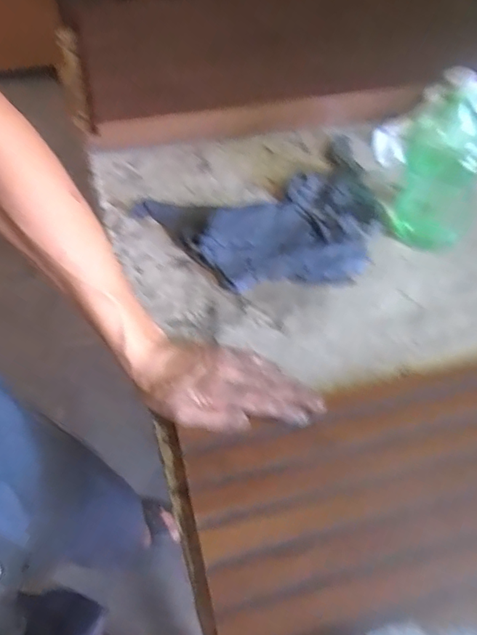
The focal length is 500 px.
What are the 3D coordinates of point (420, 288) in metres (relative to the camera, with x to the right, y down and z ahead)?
(0.211, -0.033, 0.584)

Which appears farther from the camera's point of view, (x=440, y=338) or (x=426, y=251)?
(x=426, y=251)

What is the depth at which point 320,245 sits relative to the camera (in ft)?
1.924

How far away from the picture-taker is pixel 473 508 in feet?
1.407

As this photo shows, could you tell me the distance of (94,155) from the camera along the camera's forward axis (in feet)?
2.299

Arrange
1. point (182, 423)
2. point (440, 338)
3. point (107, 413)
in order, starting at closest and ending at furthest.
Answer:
point (182, 423)
point (440, 338)
point (107, 413)

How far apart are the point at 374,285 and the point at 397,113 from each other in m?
0.317

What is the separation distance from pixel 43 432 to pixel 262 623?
1.056 ft

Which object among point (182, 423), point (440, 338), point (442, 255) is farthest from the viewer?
point (442, 255)

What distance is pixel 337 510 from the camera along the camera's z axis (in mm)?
424

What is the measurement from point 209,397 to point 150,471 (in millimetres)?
973

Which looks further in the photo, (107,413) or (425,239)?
(107,413)

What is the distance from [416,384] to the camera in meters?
0.499

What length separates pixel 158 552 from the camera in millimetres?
1149

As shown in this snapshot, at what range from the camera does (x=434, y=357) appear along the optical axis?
0.525 m

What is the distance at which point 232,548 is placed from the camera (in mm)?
401

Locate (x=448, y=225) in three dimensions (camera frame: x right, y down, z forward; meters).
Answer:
(0.250, -0.110, 0.600)

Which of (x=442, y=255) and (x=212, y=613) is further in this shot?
(x=442, y=255)

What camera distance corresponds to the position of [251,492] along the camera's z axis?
431mm

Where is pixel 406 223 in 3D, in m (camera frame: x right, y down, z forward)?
(0.207, -0.116, 0.618)

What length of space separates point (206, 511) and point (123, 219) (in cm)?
37.9

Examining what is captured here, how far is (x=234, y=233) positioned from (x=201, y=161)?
178 millimetres

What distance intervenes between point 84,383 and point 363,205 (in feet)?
3.403
